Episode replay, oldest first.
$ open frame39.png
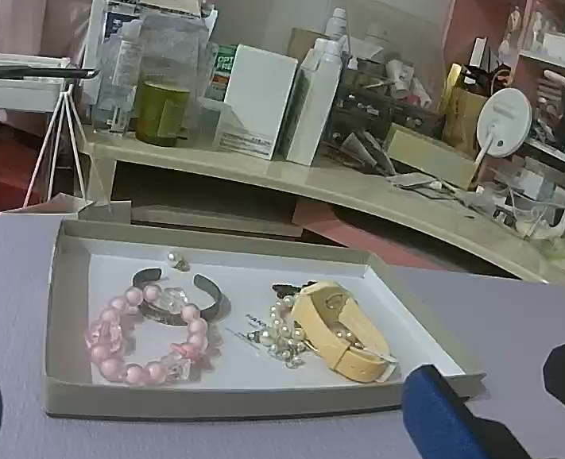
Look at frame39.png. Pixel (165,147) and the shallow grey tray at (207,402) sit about 58.2 cm from each other.
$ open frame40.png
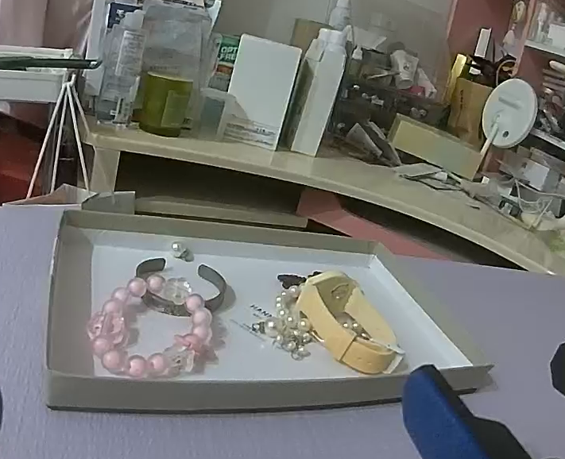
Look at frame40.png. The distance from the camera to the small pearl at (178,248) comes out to 39.2 cm.
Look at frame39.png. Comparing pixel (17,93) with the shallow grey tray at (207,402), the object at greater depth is pixel (17,93).
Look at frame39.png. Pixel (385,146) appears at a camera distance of 108.2 cm.
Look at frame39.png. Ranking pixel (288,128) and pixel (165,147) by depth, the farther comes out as pixel (288,128).
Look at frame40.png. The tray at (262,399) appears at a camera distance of 25.4 cm.
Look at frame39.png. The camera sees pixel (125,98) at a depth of 70.1 cm.
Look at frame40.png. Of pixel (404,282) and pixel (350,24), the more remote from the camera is pixel (350,24).
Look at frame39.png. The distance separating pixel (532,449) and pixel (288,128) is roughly 72.0 cm.
